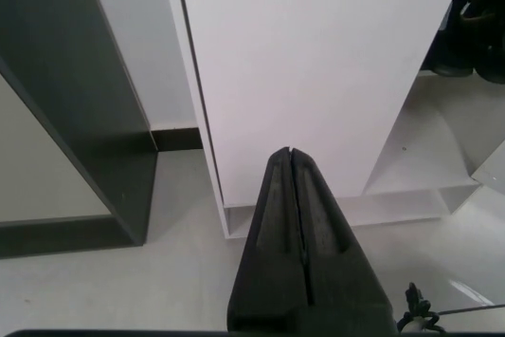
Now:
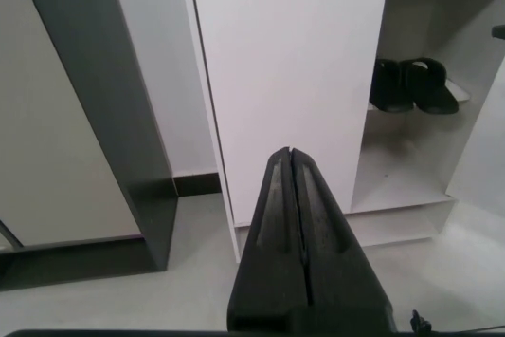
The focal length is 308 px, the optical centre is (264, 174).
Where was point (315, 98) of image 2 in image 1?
[345, 65]
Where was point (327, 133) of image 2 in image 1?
[352, 110]
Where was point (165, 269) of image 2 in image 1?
[143, 241]
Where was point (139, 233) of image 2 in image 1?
[107, 212]
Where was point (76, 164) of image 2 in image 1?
[8, 139]
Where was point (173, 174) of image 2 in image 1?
[151, 127]
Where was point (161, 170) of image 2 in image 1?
[136, 124]
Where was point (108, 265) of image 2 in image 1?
[77, 237]
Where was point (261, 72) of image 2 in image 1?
[273, 24]
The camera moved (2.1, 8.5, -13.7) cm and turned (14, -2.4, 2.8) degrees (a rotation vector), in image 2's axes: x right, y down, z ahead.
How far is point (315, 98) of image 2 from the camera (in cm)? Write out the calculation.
Match in image 1: (345, 65)
Lens distortion: small
With the camera's turn undone = (345, 65) rotated by (-14, 2.4, -2.8) degrees = (351, 140)
Shift in y = 140 - 98 = 42 px
Pixels from centre = 140 - 174 = -34 px
Depth = (focal length × move down - pixels from centre × move ahead) / shift = (308 × 8.5 - (-34) × (-13.7)) / 42 = (2618 - 465.8) / 42 = 2152.2 / 42 = 51.2 cm
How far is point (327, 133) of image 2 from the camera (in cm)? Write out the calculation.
Match in image 1: (352, 110)
Lens distortion: small
With the camera's turn undone = (352, 110) rotated by (-14, 2.4, -2.8) degrees = (363, 181)
Shift in y = 181 - 133 = 48 px
Pixels from centre = 181 - 174 = 7 px
Depth = (focal length × move down - pixels from centre × move ahead) / shift = (308 × 8.5 - 7 × (-13.7)) / 48 = (2618 - (-95.9)) / 48 = 2713.9 / 48 = 56.5 cm
